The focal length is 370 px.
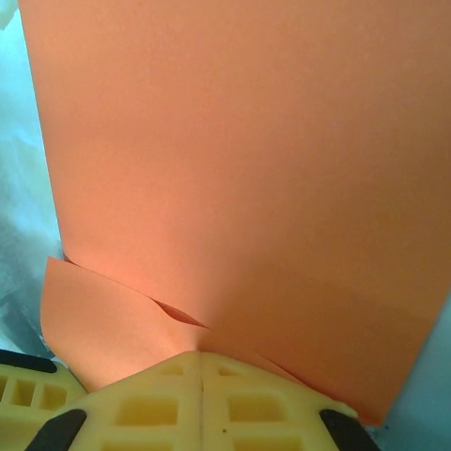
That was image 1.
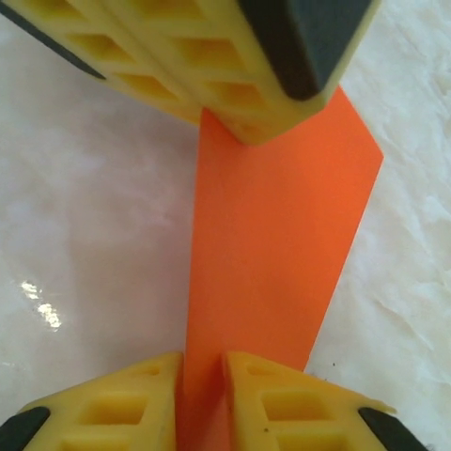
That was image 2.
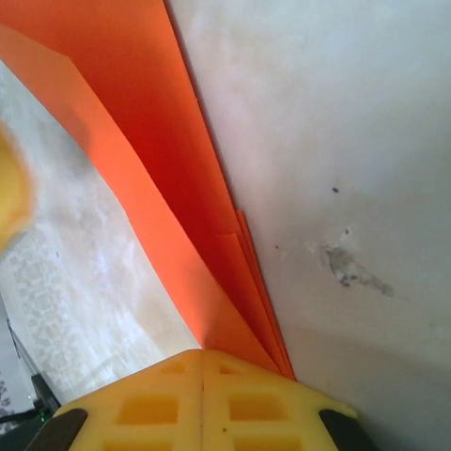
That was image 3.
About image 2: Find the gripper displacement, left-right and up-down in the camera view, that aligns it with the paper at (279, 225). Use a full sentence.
For a straight-on approach to the paper at (279, 225), shift the end effector 0.024 meters right and 0.022 meters up.
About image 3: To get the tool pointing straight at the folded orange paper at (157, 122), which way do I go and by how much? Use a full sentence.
Aiming the tool tip at the folded orange paper at (157, 122) without moving forward requires 0.011 meters left and 0.059 meters up.
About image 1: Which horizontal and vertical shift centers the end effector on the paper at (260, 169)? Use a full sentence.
Getting the TCP in line with the paper at (260, 169) takes 0.009 meters right and 0.055 meters up.
